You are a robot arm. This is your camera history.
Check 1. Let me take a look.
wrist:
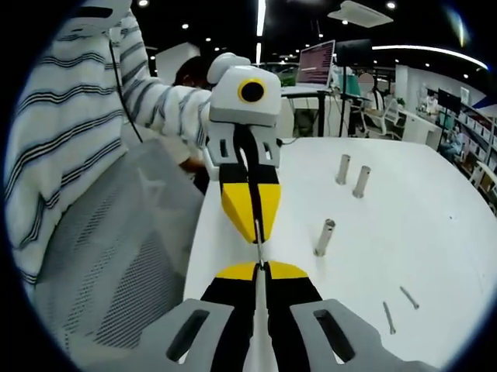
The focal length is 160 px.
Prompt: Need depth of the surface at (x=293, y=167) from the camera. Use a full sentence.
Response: From where the picture was taken, the surface at (x=293, y=167) is about 0.398 m away.

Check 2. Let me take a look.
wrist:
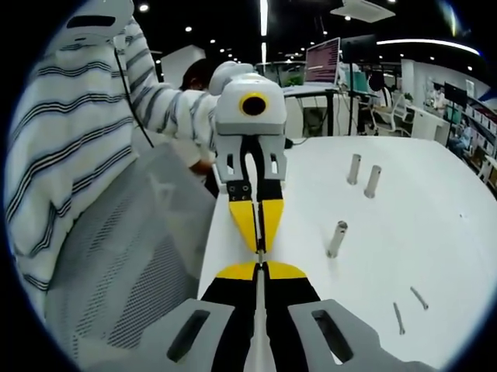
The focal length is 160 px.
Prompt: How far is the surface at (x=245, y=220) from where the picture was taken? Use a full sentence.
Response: The surface at (x=245, y=220) appears at a camera distance of 0.138 m.

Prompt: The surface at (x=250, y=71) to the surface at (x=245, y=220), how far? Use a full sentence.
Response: The real-world distance between the surface at (x=250, y=71) and the surface at (x=245, y=220) is approximately 0.162 m.

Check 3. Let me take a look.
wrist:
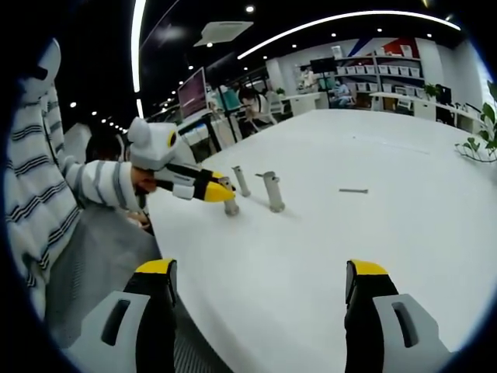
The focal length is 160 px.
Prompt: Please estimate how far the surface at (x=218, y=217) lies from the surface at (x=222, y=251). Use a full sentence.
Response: From the surface at (x=218, y=217) to the surface at (x=222, y=251) it is 0.085 m.

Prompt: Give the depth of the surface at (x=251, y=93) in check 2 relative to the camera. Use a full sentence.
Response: The surface at (x=251, y=93) in check 2 is at a depth of 0.130 m.

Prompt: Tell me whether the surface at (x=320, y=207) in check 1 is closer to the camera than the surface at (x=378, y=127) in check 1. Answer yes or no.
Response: Yes.

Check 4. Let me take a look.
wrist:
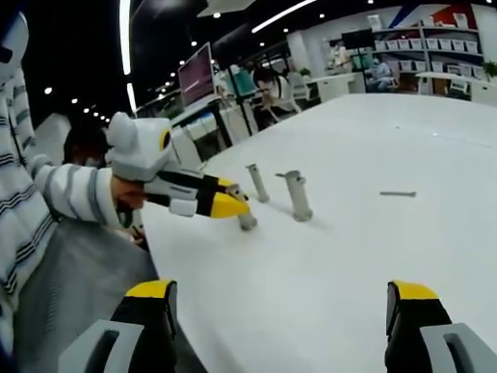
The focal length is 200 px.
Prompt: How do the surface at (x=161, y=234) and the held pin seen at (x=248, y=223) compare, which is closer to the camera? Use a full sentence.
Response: Comparing the surface at (x=161, y=234) with the held pin seen at (x=248, y=223), the nearer to the camera is the held pin seen at (x=248, y=223).

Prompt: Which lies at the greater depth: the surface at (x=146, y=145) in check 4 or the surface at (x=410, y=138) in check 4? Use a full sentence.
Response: Looking at the surface at (x=146, y=145) in check 4 and the surface at (x=410, y=138) in check 4, the one further back is the surface at (x=410, y=138) in check 4.

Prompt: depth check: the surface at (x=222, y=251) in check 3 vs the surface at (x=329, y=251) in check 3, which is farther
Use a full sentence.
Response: Comparing the surface at (x=222, y=251) in check 3 with the surface at (x=329, y=251) in check 3, the object at greater depth is the surface at (x=222, y=251) in check 3.

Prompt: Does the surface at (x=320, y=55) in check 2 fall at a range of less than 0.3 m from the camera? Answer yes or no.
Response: No.

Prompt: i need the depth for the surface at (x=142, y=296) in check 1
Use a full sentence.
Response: The depth at the surface at (x=142, y=296) in check 1 is 0.141 m.

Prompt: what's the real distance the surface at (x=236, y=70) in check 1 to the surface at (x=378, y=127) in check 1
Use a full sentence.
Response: The distance separating the surface at (x=236, y=70) in check 1 and the surface at (x=378, y=127) in check 1 is roughly 2.399 m.

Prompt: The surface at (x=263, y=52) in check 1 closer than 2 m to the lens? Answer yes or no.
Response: No.

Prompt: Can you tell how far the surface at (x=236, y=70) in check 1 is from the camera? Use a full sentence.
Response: As far as I can tell, the surface at (x=236, y=70) in check 1 is 0.126 m from the camera.

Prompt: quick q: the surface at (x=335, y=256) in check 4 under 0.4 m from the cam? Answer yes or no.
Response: Yes.

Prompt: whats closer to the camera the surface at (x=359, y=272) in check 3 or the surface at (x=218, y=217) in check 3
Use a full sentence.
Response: Of the two, the surface at (x=359, y=272) in check 3 and the surface at (x=218, y=217) in check 3, the one nearest the camera is the surface at (x=359, y=272) in check 3.

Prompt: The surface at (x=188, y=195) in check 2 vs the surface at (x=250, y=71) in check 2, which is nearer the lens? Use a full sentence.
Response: In the comparison between the surface at (x=188, y=195) in check 2 and the surface at (x=250, y=71) in check 2, the closer to the camera is the surface at (x=250, y=71) in check 2.

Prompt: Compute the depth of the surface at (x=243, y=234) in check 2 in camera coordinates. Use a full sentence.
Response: The picture puts the surface at (x=243, y=234) in check 2 at a depth of 0.136 m.

